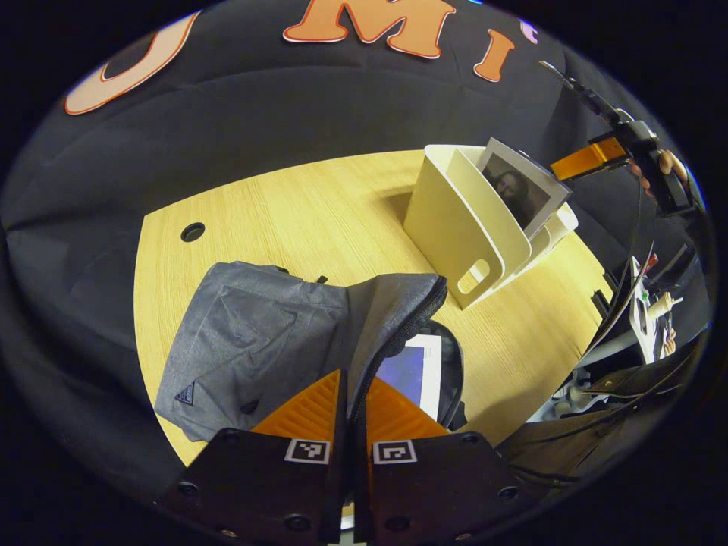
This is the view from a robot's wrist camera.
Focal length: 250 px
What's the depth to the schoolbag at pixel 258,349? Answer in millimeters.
280 millimeters.
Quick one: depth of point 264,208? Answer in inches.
18.4 inches.
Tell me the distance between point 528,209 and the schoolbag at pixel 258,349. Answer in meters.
0.477 meters.
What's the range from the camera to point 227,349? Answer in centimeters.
27.1 centimeters.
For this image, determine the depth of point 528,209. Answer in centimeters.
32.4 centimeters.
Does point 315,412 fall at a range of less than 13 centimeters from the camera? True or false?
True.
